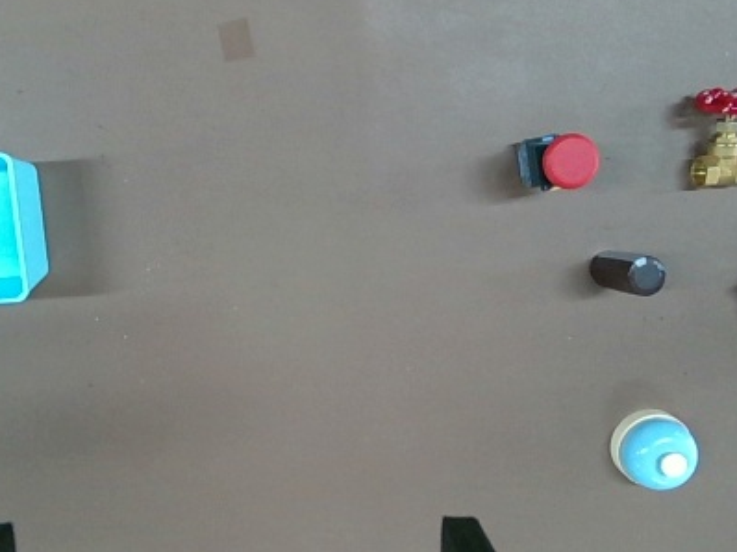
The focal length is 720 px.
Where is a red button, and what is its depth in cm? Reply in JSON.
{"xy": [571, 156], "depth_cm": 49.8}
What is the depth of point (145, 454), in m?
0.615
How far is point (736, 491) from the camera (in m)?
0.614
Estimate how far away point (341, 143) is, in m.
0.573
